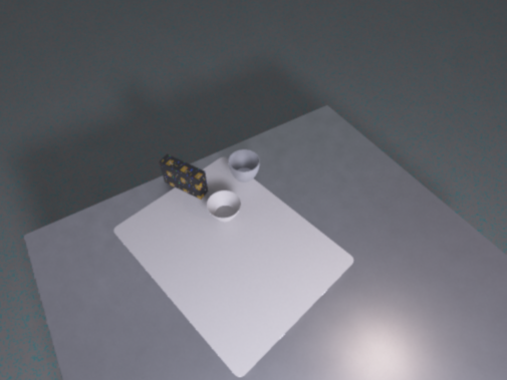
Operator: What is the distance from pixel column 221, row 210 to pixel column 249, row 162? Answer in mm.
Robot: 195 mm
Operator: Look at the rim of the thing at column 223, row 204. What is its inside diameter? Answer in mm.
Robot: 97 mm
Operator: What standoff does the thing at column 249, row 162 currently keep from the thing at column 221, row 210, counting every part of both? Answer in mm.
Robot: 66 mm
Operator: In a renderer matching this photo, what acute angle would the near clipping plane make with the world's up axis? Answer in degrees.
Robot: 51°
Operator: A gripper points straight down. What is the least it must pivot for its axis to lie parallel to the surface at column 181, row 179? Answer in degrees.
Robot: 0°
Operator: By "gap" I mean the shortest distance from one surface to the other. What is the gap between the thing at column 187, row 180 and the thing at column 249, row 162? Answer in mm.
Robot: 82 mm
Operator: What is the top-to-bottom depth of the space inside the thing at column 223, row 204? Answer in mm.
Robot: 45 mm
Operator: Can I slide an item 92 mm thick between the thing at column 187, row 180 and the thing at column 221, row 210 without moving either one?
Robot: nope
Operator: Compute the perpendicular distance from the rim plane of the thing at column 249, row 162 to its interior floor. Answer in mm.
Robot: 66 mm
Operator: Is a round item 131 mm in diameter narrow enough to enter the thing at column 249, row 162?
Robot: nope
